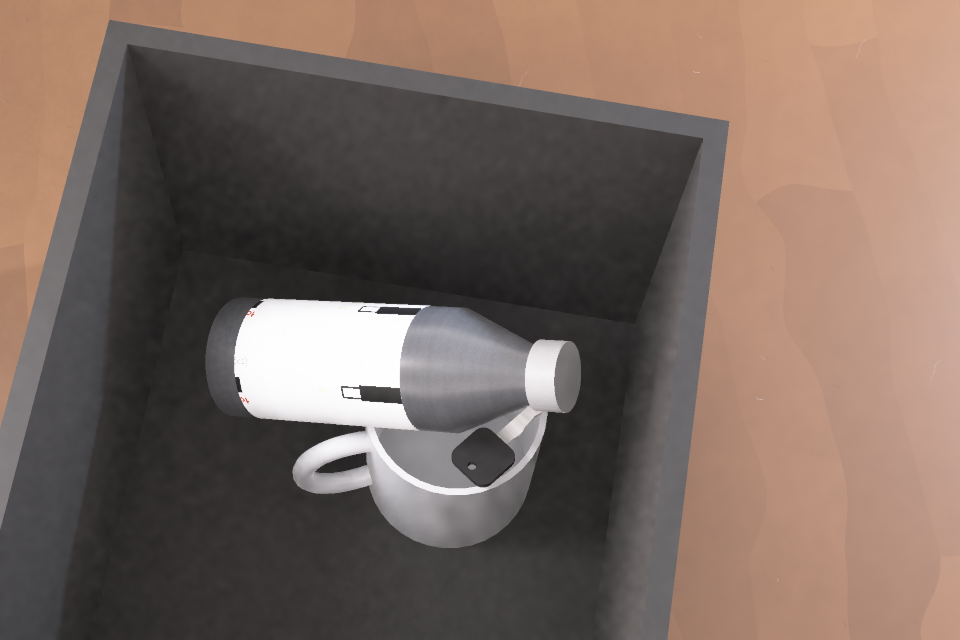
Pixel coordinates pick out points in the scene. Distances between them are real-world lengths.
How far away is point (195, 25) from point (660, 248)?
313 millimetres

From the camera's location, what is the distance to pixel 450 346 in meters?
0.740

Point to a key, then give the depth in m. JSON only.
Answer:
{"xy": [490, 450], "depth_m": 0.796}

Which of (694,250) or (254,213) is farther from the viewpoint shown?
(254,213)

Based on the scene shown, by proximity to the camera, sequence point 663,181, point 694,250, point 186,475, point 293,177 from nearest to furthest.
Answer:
point 694,250
point 663,181
point 293,177
point 186,475

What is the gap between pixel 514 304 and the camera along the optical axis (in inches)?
36.84

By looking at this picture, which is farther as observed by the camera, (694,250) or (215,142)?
(215,142)

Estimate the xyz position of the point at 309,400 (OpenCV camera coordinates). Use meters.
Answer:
(-0.074, 0.035, 0.769)

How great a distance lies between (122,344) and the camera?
0.823 meters

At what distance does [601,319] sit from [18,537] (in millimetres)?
355

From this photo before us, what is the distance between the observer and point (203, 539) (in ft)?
2.898

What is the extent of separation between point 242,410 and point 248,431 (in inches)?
4.47

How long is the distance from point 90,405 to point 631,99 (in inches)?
14.37

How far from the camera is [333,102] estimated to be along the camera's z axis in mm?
754

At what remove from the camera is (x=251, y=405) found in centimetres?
78.6

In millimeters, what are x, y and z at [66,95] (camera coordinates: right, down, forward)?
(-225, -122, 970)

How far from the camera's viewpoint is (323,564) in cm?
88.2

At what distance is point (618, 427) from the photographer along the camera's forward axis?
91.4 centimetres
